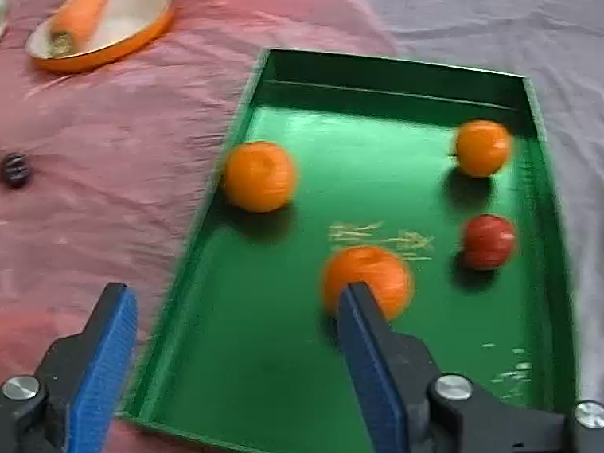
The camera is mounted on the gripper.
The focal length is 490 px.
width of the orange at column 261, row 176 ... 45 mm
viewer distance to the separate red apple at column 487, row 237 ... 251 mm
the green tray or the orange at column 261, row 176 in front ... the green tray
